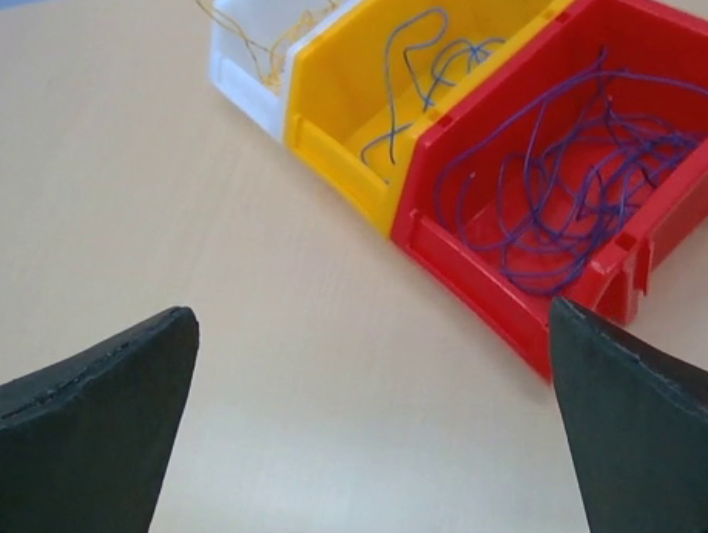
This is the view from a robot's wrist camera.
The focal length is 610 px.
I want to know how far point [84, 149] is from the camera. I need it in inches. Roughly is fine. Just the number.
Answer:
22
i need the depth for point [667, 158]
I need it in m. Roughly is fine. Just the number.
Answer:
0.33
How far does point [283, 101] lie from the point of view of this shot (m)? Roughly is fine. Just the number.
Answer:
0.41
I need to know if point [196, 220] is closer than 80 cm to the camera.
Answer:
yes
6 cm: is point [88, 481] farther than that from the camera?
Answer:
yes
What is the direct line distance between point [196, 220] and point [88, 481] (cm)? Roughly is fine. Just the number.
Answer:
37
